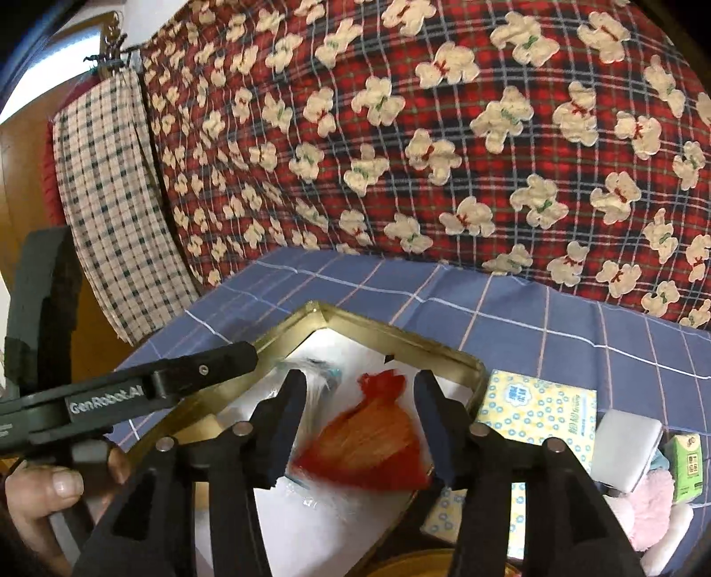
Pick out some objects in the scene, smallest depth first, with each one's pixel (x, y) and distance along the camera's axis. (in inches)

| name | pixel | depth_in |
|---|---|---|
| yellow patterned box | [520, 408] | 5.8 |
| clear plastic bag | [345, 503] | 6.1 |
| checkered cloth | [472, 345] | 10.7 |

